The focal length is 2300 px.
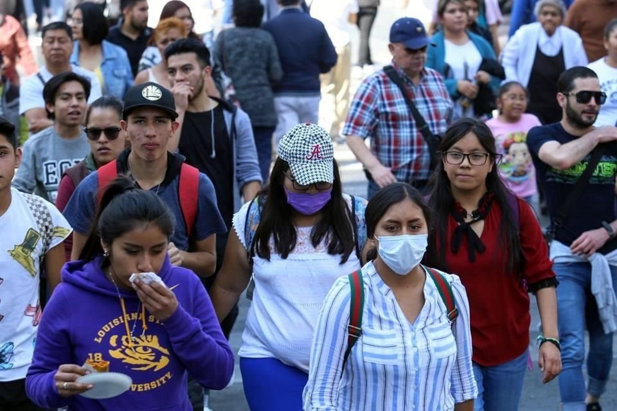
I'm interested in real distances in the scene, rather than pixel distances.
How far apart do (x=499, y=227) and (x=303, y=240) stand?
1.13 meters

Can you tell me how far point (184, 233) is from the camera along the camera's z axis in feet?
35.8

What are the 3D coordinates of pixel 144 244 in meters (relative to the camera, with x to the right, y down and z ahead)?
(-0.55, 0.13, 7.66)

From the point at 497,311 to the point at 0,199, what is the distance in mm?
2338

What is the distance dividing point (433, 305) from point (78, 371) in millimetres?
1487

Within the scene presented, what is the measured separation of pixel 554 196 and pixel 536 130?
41cm

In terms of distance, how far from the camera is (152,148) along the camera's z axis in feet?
34.5

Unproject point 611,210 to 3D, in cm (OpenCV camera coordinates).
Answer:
(177, 3, 1342)

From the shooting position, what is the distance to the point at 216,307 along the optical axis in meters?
10.6

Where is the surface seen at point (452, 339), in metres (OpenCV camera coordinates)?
(0.52, 0.48, 8.28)

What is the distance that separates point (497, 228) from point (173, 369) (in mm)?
3080

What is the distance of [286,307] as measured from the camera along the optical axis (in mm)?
9805

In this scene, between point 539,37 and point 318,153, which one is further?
point 539,37

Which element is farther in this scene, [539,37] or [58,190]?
[539,37]

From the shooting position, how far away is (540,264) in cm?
1068

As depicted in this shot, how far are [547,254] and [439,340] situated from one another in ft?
8.74

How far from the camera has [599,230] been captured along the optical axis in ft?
43.4

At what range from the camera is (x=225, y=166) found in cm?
1368

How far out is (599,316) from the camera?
44.3ft

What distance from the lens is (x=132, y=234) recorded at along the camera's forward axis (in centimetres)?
766

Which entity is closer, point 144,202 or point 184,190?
point 144,202

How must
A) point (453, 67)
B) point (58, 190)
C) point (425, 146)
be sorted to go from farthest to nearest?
point (453, 67) > point (425, 146) > point (58, 190)

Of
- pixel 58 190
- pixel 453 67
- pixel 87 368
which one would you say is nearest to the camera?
pixel 87 368
